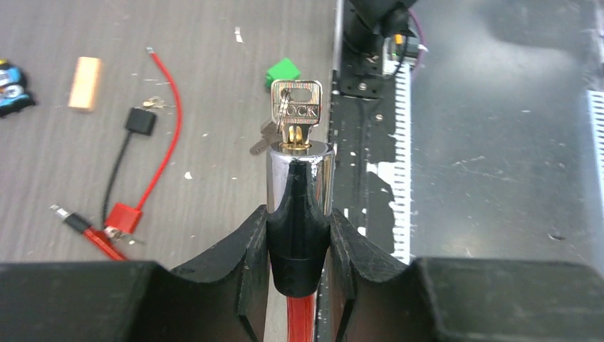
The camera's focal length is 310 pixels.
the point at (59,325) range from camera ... 3 cm.
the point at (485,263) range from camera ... 3 cm.
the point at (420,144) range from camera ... 48 cm.
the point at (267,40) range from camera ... 48 cm.
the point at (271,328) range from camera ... 40 cm.
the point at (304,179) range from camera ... 10 cm.
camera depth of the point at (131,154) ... 42 cm.
